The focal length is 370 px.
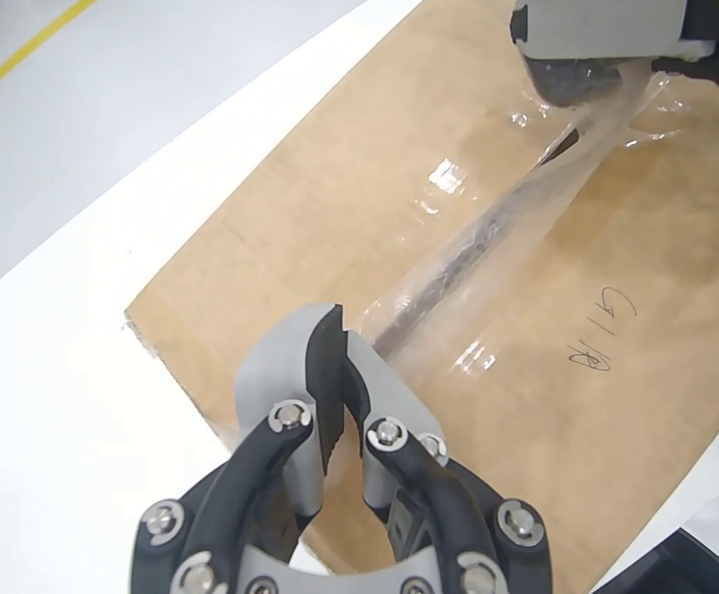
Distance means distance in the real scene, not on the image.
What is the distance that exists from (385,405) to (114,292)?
0.402 metres

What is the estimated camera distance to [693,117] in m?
0.176

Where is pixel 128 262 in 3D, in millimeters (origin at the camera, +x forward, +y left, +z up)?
(394, 255, 39)

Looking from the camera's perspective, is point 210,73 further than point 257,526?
Yes

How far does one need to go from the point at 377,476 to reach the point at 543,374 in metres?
0.103

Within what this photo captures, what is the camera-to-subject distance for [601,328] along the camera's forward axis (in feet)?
0.507

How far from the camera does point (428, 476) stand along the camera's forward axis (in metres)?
0.071

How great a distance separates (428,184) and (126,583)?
425 mm

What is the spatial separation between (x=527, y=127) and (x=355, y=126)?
0.280ft

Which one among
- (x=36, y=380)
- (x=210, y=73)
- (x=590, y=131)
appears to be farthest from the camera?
(x=210, y=73)

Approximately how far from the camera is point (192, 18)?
1.403 metres

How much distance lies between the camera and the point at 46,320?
38.8 centimetres

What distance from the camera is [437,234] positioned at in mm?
175

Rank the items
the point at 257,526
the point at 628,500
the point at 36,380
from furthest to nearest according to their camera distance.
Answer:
the point at 36,380, the point at 628,500, the point at 257,526

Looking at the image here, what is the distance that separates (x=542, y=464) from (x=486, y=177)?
12.9 cm

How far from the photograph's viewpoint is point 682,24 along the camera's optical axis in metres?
0.101

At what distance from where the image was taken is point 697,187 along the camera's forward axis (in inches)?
6.59

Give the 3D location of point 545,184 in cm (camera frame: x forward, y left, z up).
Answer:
(17.3, -8.4, 5.1)

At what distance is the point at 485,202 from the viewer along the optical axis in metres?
0.175

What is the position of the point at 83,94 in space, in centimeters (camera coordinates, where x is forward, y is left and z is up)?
(136.7, 104.9, 77.5)

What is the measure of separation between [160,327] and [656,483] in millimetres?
233

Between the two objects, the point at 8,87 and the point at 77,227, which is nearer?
the point at 77,227
